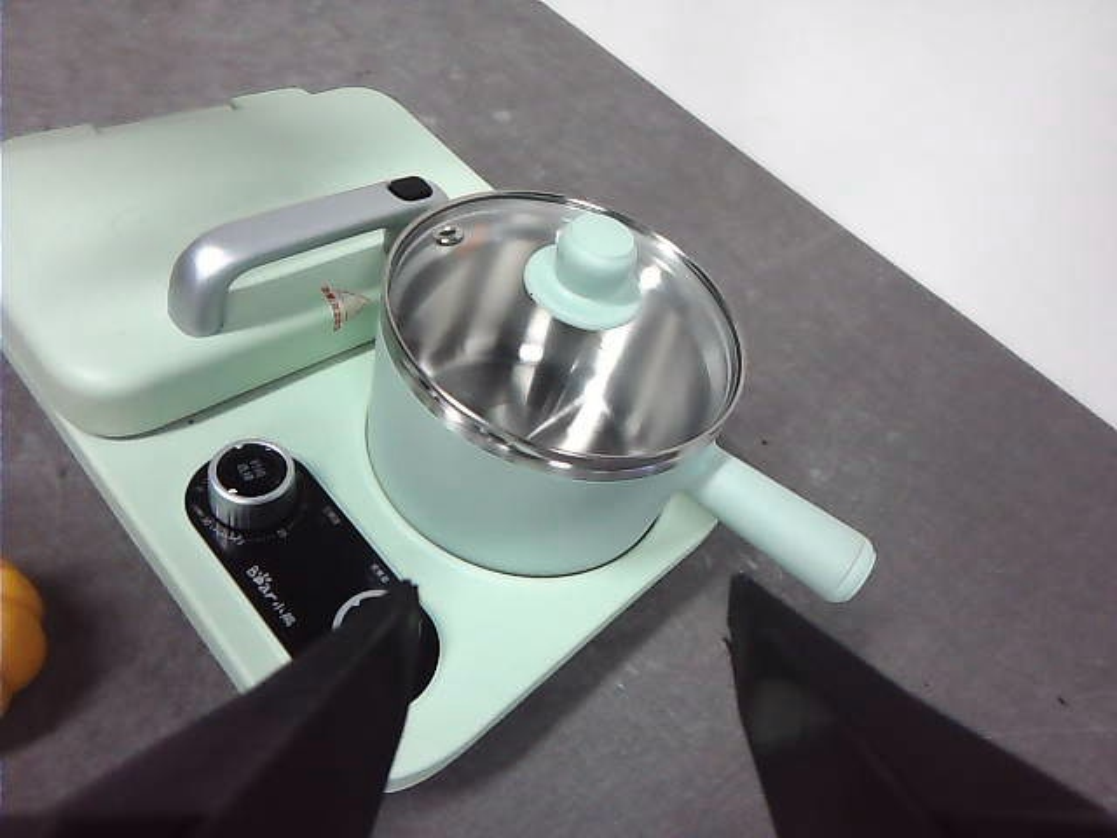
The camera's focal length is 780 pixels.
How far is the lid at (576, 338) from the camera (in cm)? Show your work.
True span: about 15.3 cm
Opposite edges: (387, 284), (739, 385)
Span in the image = sqrt((739 - 387)^2 + (385 - 284)^2) = 366 px
Depth = focal length * true span / span in the image = 780 * 15.3 / 366 = 32.6 cm
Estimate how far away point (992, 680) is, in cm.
45.8
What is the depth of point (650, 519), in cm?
35.6
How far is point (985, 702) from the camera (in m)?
0.446
